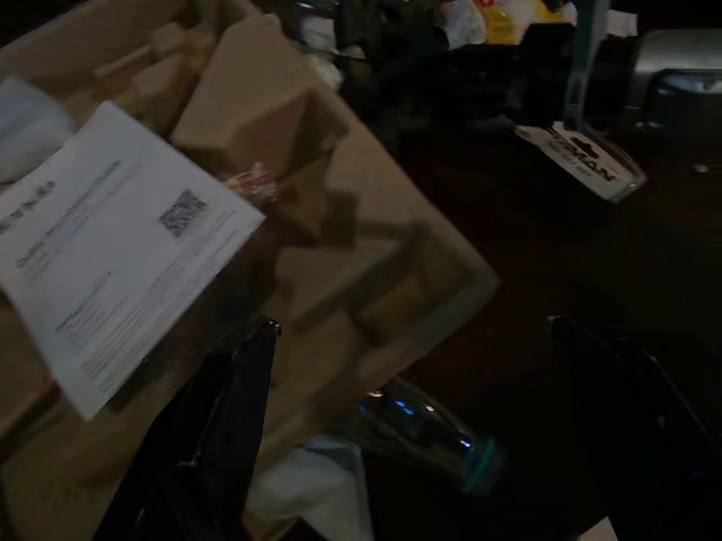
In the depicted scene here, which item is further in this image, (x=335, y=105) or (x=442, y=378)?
(x=442, y=378)

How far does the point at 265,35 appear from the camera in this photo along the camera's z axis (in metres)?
0.233

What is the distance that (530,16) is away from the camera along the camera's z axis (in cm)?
42.2

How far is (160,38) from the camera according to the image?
0.258m

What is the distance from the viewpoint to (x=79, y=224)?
0.637 ft

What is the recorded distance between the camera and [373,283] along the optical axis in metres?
0.194

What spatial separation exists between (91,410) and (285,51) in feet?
0.594

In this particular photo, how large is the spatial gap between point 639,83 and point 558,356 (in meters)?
0.231

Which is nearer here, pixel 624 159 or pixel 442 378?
pixel 442 378

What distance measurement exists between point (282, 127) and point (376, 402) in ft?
0.464

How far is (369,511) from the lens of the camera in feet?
0.745

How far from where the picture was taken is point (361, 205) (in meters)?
0.186

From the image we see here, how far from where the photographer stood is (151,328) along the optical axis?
164mm

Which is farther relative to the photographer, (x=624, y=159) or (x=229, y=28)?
(x=624, y=159)

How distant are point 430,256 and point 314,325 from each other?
0.057m

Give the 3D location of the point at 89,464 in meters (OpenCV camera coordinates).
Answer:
(-0.104, 0.075, 0.171)

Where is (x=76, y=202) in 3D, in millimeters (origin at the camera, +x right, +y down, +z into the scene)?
(-128, -29, 200)
